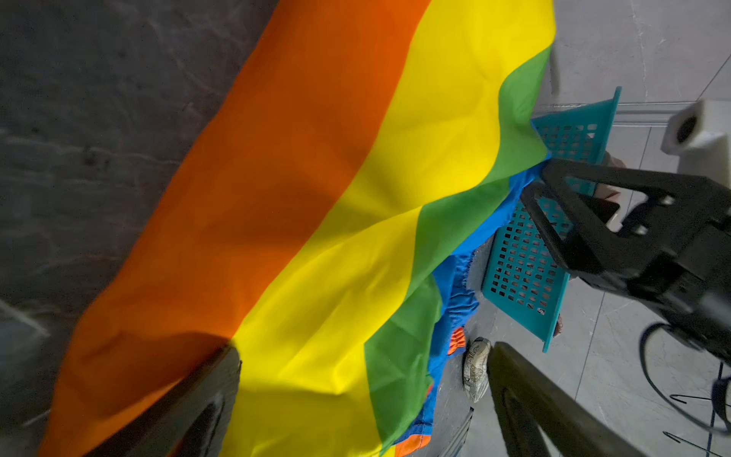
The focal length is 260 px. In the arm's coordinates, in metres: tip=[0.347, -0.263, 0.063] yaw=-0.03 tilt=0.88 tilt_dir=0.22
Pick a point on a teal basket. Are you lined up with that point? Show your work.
Teal basket: at (525, 257)
Spot straight below the gripper: (317, 334)
Error right in the picture ≈ 0.365 m
Error up in the picture ≈ -0.079 m, ignoring height (the point only appears above the landing spot because of the viewpoint)
Picture right, in the arm's axes = (cos(yaw), sin(yaw)) = (cos(-0.03), sin(-0.03)) = (1.000, -0.030)
Picture up, in the arm's axes = (-sin(yaw), cos(yaw)) = (0.030, 1.000)
Move = error right × picture right + error up × picture up = 0.365 × (1.000, -0.030) + (-0.079) × (0.030, 1.000) = (0.363, -0.090) m
Target = tip + move = (0.347, -0.263) + (0.363, -0.090) = (0.710, -0.353) m
Distance to move = √(0.363² + (-0.090)²) = 0.374 m
Lined up (within 0.02 m)? 0.374 ≥ 0.02, so no
